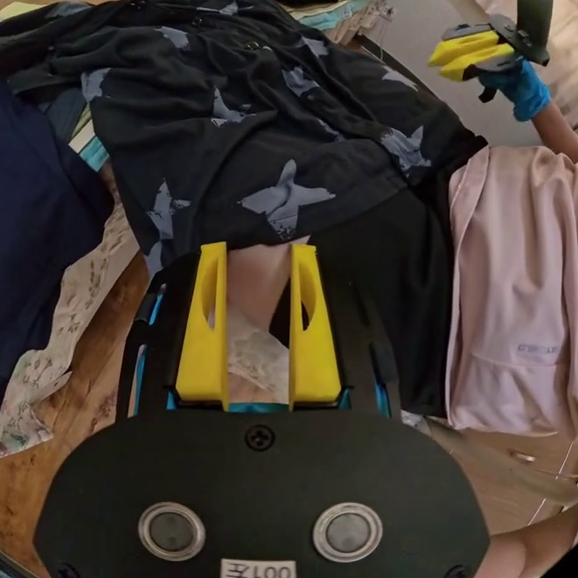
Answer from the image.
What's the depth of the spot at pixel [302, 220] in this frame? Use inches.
7.3
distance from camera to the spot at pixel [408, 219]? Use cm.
21.0
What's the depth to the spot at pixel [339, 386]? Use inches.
2.7
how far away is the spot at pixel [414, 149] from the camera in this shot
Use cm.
24.3
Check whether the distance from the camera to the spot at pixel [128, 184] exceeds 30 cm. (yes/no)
no
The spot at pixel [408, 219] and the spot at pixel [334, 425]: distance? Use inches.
8.2
